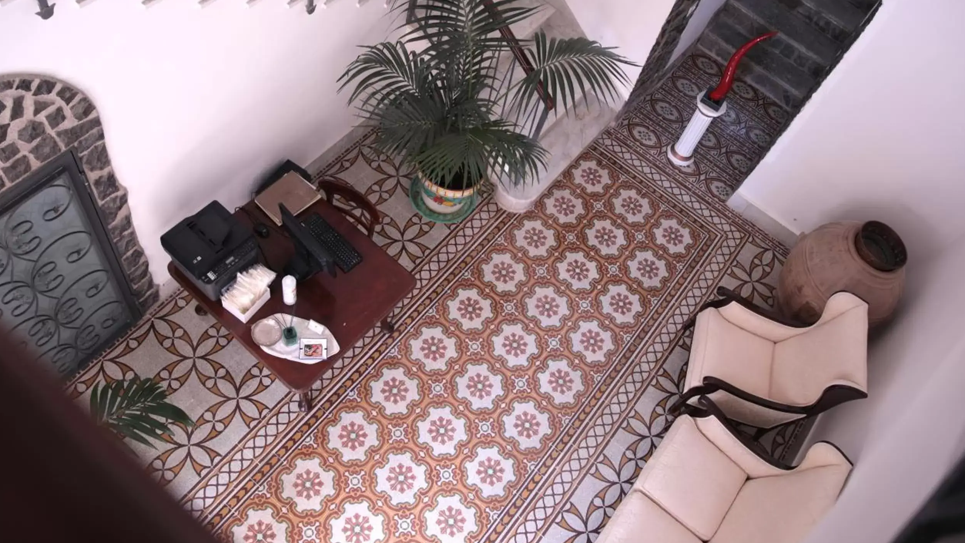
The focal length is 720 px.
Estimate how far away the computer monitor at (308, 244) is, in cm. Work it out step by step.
Opposite edges: (284, 204), (294, 277)
Actual span ≈ 36.1 cm
Span in the image = sqrt((294 - 284)^2 + (277 - 204)^2) = 74 px
Depth = focal length * actual span / span in the image = 720 * 36.1 / 74 = 351.2 cm
